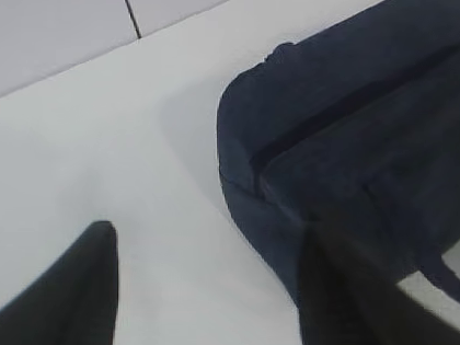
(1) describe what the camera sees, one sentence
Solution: A dark navy piece of folded fabric lies on a white surface, with the blurry dark gripper fingers at the bottom of the view.
(2) how far do I still have to push forward to be even with the point @ (382, 124)
I need it in mm. Reply in plain English.
Solution: The point @ (382, 124): 193 mm.
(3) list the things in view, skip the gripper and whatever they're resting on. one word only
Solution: fabric
(4) Which way to the point @ (382, 124) from the tool tip, left or right? Reply in plain English.
Solution: Right, that's it.
